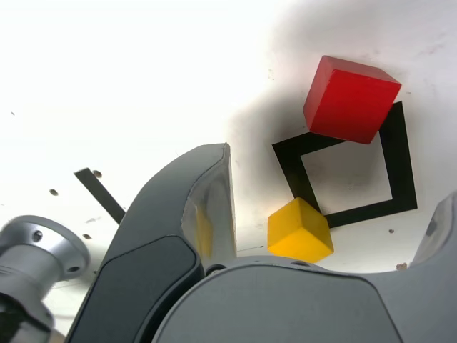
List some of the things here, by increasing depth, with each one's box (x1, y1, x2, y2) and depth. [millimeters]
1. red cube: [303, 56, 401, 144]; 163 mm
2. yellow cube: [268, 198, 334, 263]; 232 mm

